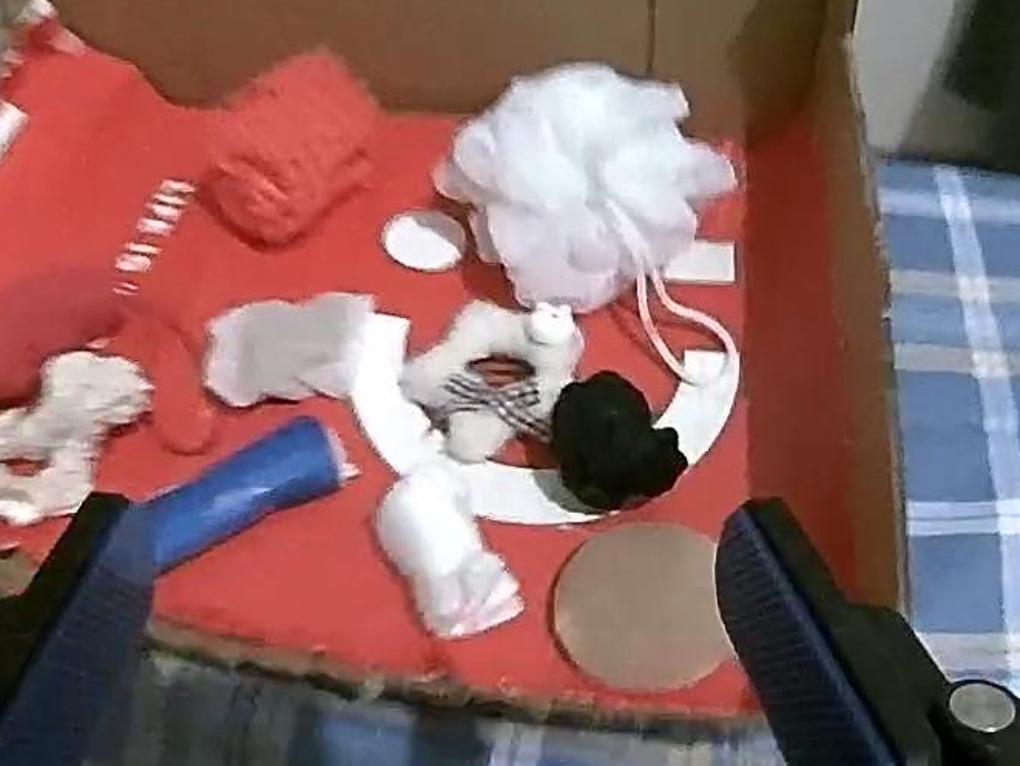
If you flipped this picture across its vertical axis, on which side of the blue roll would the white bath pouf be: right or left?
left
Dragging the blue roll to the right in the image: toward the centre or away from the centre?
toward the centre
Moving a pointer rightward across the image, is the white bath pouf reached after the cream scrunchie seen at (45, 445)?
yes
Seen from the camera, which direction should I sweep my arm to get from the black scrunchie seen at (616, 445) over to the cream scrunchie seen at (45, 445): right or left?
left
